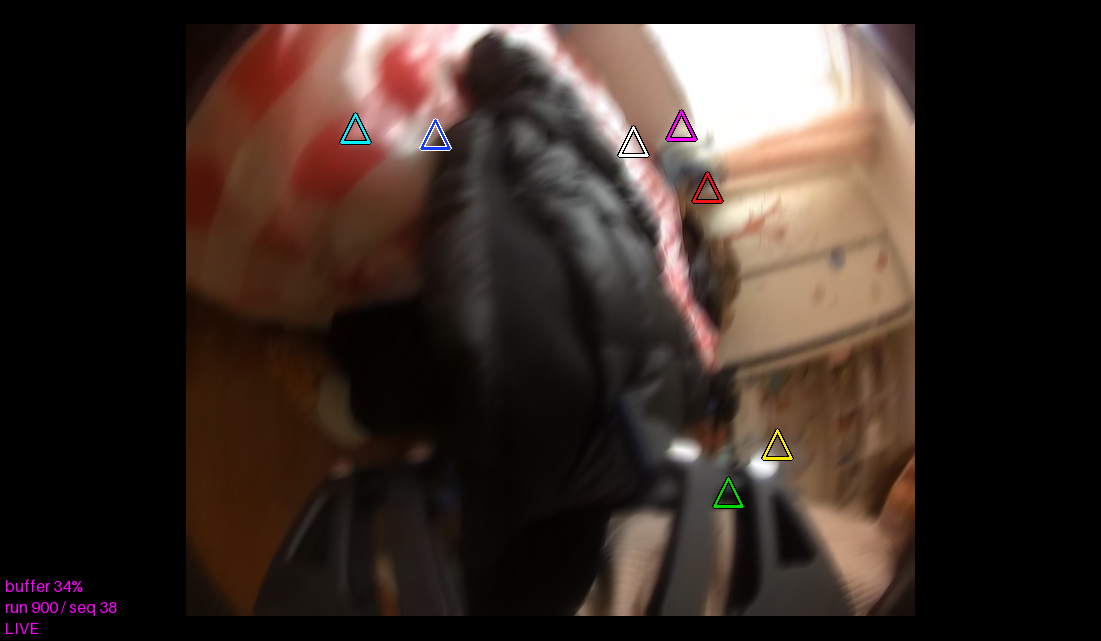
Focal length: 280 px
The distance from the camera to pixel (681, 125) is 117 cm.
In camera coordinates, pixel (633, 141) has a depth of 100 cm.
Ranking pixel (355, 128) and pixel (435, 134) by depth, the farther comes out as pixel (435, 134).
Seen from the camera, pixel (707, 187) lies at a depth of 155 cm.
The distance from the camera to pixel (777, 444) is 139 cm.
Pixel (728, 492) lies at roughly 6 cm from the camera.
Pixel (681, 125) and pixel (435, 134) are 167 cm apart.
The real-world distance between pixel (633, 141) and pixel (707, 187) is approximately 91 cm.
